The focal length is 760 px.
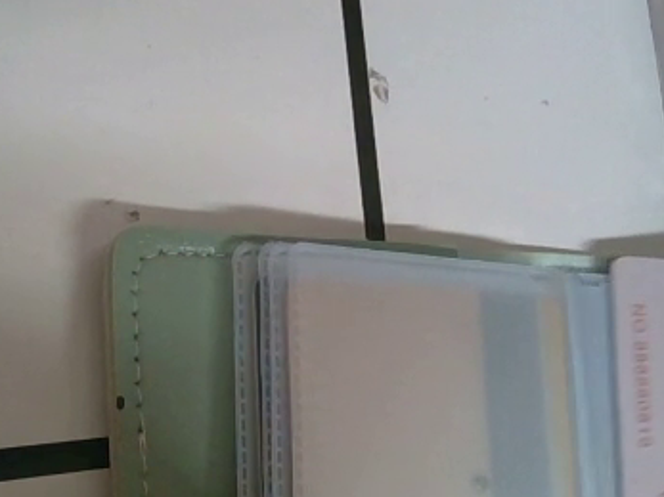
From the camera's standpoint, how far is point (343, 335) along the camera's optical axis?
10.5cm

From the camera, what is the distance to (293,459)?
96 millimetres

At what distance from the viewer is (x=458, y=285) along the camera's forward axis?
0.12 m

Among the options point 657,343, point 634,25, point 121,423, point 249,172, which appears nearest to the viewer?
point 121,423

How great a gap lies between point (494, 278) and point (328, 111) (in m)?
0.04

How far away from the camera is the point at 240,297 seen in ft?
0.34

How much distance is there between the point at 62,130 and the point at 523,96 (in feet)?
0.29

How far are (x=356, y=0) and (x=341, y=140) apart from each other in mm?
26

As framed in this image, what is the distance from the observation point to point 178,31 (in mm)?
114

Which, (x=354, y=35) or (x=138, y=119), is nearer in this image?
(x=138, y=119)

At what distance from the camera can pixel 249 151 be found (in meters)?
0.12

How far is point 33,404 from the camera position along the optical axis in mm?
91

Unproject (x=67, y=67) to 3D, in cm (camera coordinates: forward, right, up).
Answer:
(10.3, -3.6, 2.4)

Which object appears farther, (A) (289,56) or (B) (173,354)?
(A) (289,56)

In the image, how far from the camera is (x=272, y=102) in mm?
120

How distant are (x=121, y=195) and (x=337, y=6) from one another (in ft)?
0.17

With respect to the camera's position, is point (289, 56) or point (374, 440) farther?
point (289, 56)

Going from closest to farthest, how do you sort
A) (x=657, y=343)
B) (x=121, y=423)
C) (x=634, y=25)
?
1. (x=121, y=423)
2. (x=657, y=343)
3. (x=634, y=25)

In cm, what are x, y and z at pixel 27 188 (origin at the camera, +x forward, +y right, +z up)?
(9.7, -3.9, 0.8)

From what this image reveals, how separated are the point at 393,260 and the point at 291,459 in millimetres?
33

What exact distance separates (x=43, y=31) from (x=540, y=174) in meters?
0.09

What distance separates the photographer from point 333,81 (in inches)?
5.01

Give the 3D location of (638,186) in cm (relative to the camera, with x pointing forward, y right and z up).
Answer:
(16.5, 6.4, 1.3)
